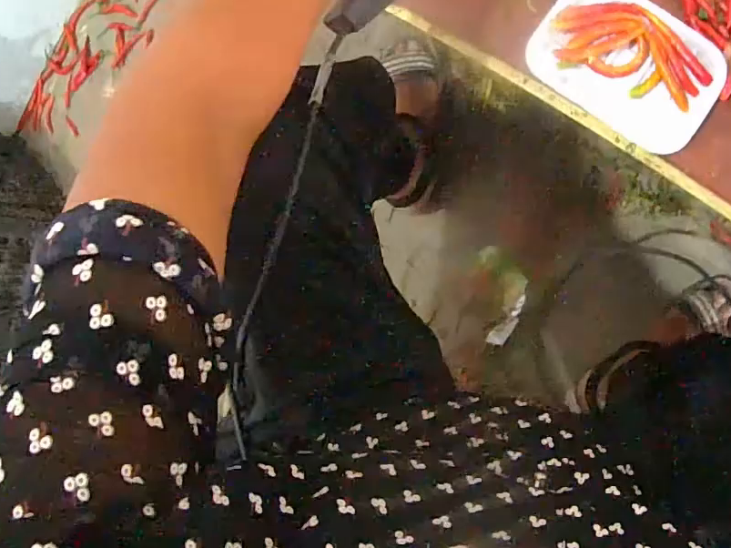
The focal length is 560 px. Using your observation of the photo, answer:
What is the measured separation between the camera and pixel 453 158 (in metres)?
0.68

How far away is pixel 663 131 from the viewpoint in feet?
1.14

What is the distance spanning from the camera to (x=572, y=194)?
0.63 metres

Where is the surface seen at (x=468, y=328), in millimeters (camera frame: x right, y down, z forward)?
(126, 68, 686)

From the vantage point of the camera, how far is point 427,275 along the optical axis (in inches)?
27.58

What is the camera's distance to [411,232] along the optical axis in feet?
2.30

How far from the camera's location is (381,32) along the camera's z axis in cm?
70.6

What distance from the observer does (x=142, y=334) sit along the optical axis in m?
0.18

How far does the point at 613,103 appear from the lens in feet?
1.18

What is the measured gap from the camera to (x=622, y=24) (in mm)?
336
